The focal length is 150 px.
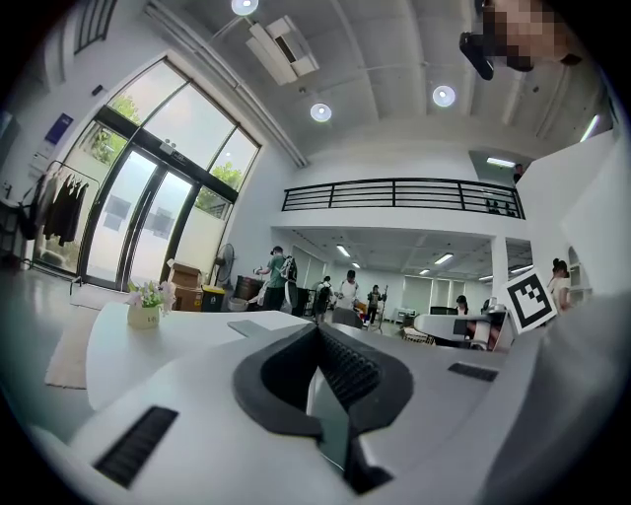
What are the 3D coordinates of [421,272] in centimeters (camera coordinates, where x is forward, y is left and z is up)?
(550.5, -448.9, -88.8)

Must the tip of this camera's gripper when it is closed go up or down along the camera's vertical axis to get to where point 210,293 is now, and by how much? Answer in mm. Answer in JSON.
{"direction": "down", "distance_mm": 632}

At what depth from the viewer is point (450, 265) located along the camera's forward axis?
4.350 meters

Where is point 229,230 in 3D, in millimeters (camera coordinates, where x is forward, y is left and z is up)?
(2962, 1867, 467)

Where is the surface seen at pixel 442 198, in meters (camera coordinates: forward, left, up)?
(2.452, -2.636, 1.105)

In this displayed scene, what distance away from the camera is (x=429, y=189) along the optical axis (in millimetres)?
2603

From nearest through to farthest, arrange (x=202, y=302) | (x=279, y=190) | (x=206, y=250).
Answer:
(x=202, y=302) → (x=206, y=250) → (x=279, y=190)

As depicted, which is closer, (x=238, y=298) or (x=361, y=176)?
(x=238, y=298)

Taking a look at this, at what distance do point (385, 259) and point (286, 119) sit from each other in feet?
18.758

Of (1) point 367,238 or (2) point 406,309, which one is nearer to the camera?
(1) point 367,238

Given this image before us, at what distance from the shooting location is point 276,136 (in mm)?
3458

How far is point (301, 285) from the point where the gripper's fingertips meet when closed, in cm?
575.6

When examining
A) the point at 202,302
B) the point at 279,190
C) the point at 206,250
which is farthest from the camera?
the point at 279,190

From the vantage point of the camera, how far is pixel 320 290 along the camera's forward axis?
4.158 m

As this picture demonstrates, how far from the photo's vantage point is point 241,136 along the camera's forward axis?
9.980 feet

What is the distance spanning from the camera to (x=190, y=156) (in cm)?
213.6

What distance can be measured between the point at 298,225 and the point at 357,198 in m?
1.544

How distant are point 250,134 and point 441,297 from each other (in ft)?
30.133

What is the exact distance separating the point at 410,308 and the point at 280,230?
6.177 m

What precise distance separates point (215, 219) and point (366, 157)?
4.027 metres

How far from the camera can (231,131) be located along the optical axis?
8.998 ft

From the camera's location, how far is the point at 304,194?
4028 millimetres

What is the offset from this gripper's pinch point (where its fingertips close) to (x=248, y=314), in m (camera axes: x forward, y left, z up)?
(0.815, 0.460, -0.373)

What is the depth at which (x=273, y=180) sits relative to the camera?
12.754 feet

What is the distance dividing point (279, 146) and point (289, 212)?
2088 mm

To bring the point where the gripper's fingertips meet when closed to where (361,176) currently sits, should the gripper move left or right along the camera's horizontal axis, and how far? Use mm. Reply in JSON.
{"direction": "right", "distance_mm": 1140}
